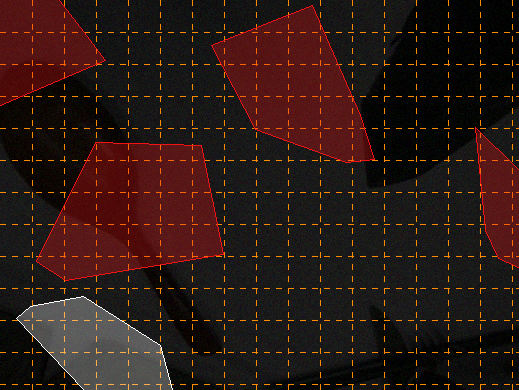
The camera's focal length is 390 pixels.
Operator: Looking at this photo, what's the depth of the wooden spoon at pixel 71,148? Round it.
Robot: Around 13 cm
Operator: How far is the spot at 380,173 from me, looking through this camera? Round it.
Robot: Around 8 cm
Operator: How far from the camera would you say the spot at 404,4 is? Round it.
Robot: Around 14 cm
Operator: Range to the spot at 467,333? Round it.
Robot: Around 28 cm
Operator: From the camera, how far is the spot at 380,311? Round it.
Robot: Around 24 cm
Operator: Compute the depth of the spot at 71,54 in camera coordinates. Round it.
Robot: Around 12 cm
